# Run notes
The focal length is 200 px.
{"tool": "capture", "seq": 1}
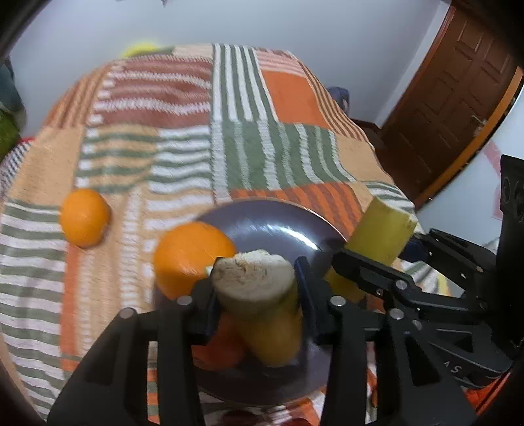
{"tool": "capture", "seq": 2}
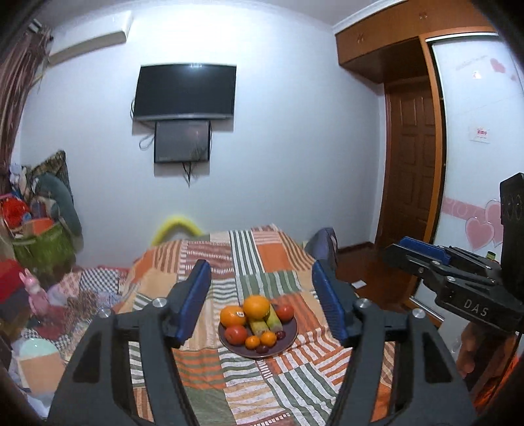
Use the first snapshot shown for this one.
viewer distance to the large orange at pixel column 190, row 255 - 124 millimetres
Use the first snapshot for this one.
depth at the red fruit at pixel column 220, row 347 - 107 millimetres
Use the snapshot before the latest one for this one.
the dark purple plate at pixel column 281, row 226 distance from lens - 198 millimetres
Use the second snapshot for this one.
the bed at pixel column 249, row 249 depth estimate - 815 millimetres
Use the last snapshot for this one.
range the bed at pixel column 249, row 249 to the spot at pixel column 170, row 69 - 1329 millimetres
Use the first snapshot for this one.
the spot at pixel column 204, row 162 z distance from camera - 242 millimetres
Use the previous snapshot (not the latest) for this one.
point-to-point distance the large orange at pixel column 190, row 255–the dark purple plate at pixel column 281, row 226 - 100 millimetres
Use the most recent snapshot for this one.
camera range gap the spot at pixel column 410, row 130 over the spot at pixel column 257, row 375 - 1267 millimetres
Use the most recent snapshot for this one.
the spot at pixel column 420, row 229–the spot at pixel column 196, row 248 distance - 2020 millimetres
